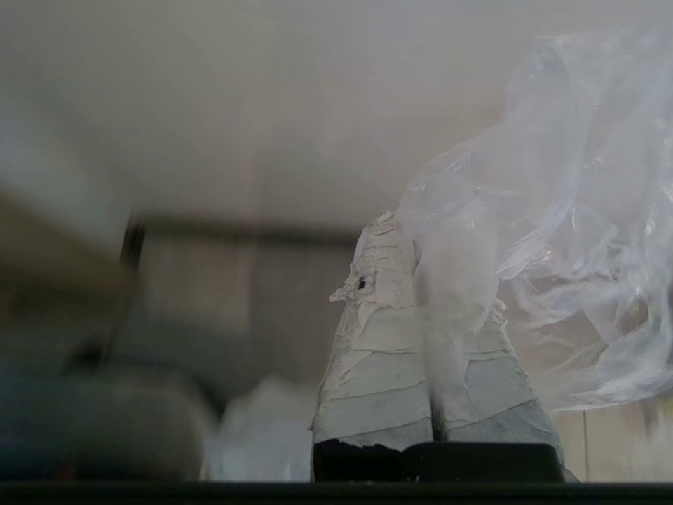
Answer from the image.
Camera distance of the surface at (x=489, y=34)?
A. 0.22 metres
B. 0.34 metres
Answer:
B.
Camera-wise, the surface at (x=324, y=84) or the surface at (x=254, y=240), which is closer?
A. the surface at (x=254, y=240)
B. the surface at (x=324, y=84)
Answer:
B.
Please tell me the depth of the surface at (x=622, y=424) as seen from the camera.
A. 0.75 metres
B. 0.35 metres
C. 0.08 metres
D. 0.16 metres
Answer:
A.
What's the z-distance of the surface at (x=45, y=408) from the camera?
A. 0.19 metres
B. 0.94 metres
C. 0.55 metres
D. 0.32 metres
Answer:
C.
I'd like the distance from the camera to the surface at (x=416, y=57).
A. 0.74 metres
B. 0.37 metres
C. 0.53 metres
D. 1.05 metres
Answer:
B.
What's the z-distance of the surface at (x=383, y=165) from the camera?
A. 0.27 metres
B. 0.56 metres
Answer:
B.
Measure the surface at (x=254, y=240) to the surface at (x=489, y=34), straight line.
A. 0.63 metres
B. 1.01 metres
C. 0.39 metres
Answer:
A.
